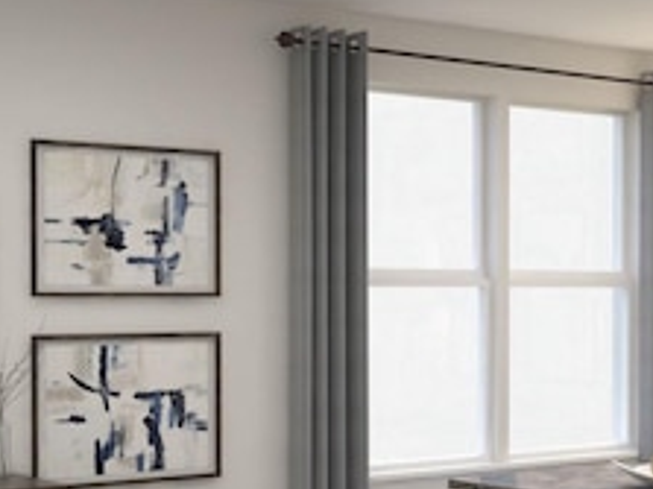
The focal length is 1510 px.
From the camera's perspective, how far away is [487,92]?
7.01 m

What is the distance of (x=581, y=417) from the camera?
7.49m

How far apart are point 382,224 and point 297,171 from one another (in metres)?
0.66

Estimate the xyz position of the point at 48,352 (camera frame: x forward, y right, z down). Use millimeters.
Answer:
(5776, -1048, 412)

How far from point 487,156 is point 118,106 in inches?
75.5

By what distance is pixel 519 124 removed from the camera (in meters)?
7.26

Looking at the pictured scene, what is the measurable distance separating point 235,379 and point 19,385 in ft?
3.05

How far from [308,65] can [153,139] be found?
729 millimetres

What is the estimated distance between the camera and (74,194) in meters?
5.86

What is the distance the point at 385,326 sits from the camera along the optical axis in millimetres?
6830

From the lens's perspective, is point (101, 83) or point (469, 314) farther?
point (469, 314)

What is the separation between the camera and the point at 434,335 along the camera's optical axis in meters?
6.97

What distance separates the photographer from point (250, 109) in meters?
6.30

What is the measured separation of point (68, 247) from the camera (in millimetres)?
5852

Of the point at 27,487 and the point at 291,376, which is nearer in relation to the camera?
the point at 27,487

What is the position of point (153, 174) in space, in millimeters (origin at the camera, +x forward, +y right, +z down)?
(6041, -678, -275)

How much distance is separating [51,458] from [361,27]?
229cm

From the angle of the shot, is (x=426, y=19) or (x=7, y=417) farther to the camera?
(x=426, y=19)

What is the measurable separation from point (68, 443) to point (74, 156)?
1.09m

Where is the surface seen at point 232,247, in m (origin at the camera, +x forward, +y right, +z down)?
(6.25, -0.38, 0.01)

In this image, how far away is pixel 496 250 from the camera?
7.08m
